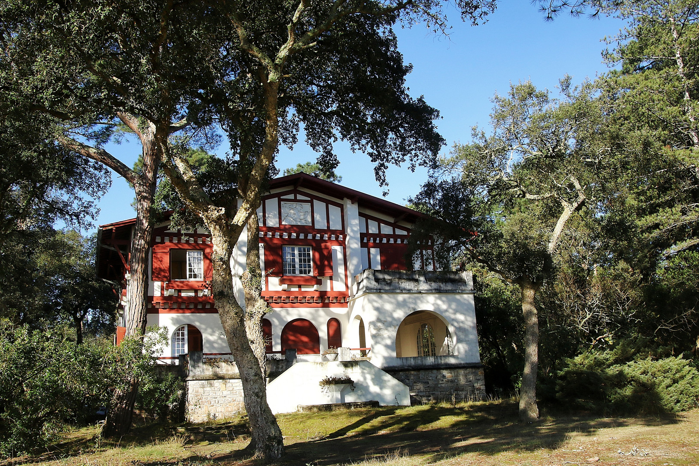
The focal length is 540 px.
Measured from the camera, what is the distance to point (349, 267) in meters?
24.6

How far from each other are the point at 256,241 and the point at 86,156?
26.1ft

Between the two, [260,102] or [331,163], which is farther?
[331,163]

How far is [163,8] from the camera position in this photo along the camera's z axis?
10492 millimetres

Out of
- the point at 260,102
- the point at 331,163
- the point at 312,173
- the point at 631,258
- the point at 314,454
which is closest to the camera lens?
the point at 314,454

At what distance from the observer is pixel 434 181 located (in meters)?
17.7

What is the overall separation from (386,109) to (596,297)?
1129 cm

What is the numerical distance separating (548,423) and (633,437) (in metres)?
3.49

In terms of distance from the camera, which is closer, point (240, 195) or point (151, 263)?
point (240, 195)

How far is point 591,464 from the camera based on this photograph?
822 cm

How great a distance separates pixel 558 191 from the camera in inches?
788

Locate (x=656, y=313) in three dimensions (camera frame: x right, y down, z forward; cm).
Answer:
(1209, 315, 2111)

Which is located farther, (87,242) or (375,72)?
(87,242)

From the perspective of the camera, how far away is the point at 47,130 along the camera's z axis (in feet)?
49.0

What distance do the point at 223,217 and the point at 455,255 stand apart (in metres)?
11.2

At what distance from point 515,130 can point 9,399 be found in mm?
21275

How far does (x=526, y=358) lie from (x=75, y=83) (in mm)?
13621

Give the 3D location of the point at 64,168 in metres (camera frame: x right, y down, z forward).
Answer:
(-9.49, -2.13, 17.86)

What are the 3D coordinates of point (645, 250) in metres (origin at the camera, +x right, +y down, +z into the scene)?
(11.76, 0.71, 21.31)

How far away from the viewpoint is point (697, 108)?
20656mm

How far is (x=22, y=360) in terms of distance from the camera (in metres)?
11.0

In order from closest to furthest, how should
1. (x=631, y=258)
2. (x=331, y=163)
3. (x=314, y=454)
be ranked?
(x=314, y=454) → (x=331, y=163) → (x=631, y=258)

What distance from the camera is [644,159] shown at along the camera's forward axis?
68.4ft
